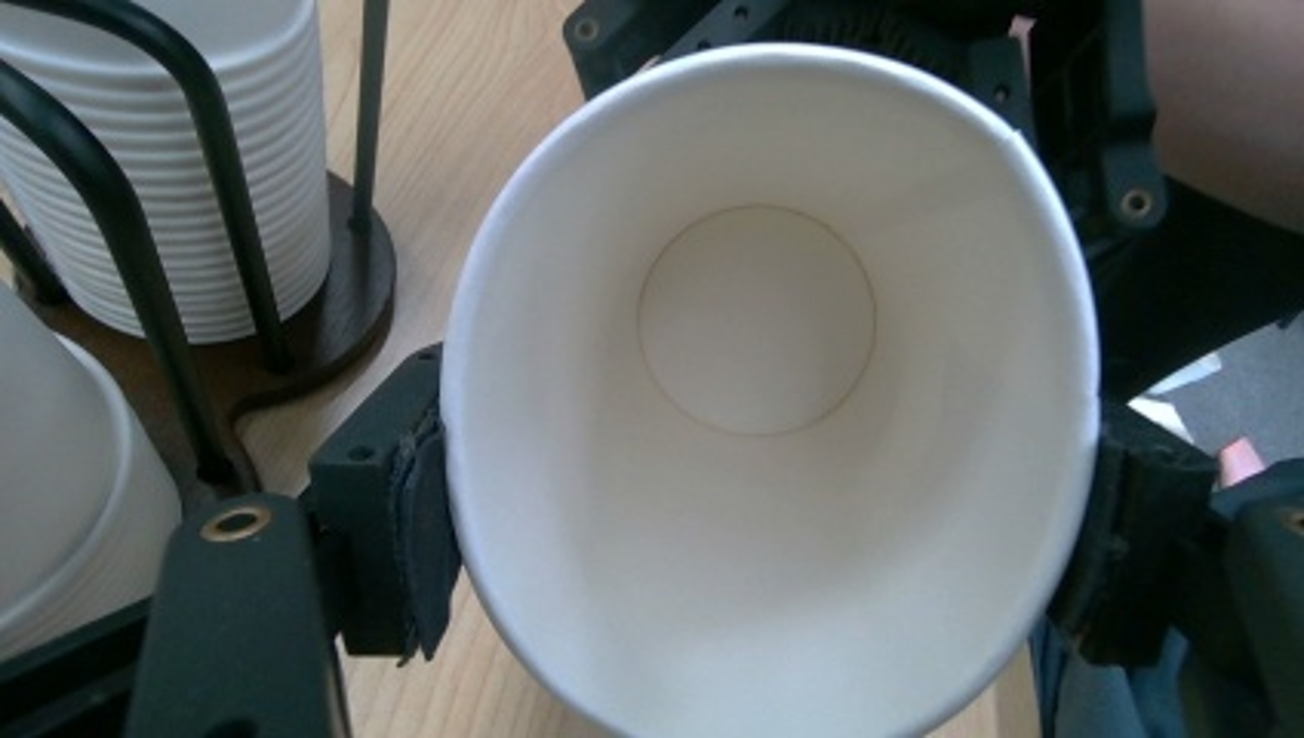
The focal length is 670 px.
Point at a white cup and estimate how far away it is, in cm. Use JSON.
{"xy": [773, 345], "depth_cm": 13.4}
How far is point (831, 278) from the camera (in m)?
0.126
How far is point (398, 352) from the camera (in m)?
0.237
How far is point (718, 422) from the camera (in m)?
0.142
